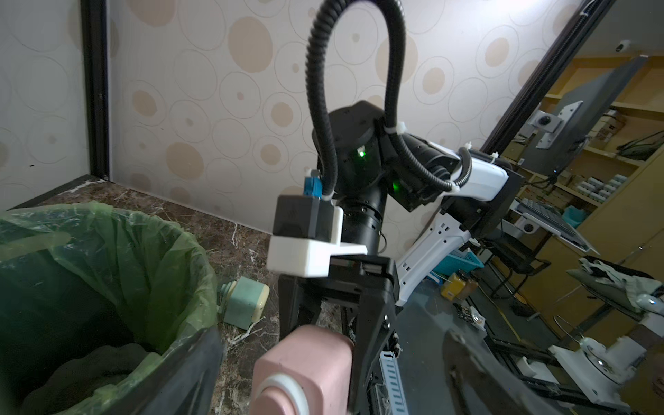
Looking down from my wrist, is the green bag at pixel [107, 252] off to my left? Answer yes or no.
Yes

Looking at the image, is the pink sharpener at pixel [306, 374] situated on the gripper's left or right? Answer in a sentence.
Measured against the claw, the pink sharpener at pixel [306, 374] lies left.

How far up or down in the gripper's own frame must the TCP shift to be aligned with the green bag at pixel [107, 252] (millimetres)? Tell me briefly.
Move the gripper 74 mm down.

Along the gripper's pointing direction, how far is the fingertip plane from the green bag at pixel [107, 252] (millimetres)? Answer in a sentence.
The axial distance from the jaws to the green bag at pixel [107, 252] is 150 mm.

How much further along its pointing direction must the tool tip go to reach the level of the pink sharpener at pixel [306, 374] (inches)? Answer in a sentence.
Along the gripper's pointing direction, the pink sharpener at pixel [306, 374] lies ahead of the fingertips by 0.8 in.

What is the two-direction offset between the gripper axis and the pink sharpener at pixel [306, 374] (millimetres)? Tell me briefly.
You'd move 14 mm left and 59 mm down.

